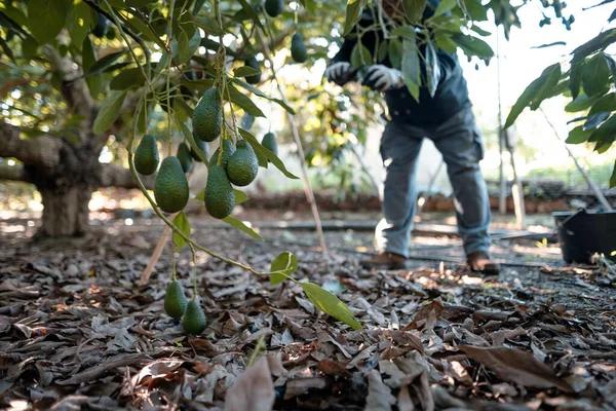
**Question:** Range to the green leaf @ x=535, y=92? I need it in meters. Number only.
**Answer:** 1.32

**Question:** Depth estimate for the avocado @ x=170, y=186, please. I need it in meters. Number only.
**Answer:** 1.06

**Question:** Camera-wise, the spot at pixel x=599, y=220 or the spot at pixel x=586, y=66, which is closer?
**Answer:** spot at pixel x=586, y=66

